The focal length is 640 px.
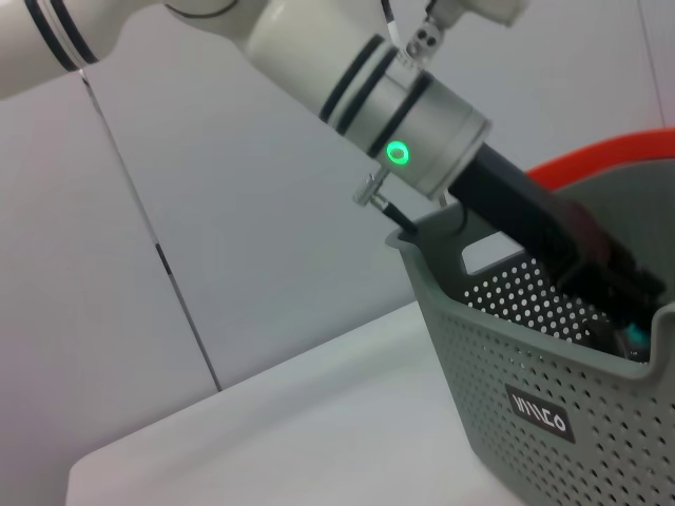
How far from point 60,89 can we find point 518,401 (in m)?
0.654

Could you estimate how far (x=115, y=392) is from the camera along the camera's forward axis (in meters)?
0.850

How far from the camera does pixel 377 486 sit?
52.6 centimetres

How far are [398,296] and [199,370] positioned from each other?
0.299 metres

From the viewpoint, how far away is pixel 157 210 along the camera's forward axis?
0.824 metres

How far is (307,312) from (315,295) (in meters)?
0.027

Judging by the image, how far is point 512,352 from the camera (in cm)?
35.7

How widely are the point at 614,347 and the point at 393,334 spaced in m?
0.363

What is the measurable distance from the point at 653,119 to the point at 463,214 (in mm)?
369

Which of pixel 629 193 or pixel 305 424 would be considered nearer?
pixel 629 193

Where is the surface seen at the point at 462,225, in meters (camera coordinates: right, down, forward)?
(0.096, -0.026, 0.518)

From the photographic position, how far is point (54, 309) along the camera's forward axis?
81.1 cm

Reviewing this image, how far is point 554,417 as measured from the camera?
0.347m

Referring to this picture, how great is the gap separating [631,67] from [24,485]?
0.905m

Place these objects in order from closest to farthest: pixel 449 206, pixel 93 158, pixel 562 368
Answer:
pixel 562 368 < pixel 449 206 < pixel 93 158

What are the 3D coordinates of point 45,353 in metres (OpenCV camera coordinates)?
(-0.377, 0.123, 0.817)

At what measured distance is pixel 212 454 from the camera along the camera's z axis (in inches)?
26.93

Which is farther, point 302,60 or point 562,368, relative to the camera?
point 302,60

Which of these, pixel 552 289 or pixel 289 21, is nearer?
pixel 289 21

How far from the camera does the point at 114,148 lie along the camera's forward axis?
0.798m

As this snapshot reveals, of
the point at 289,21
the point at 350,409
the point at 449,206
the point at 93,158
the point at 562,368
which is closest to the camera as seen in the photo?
the point at 562,368

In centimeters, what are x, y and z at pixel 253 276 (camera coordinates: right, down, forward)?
(-12.3, 2.7, 87.4)

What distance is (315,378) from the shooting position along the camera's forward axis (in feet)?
2.541
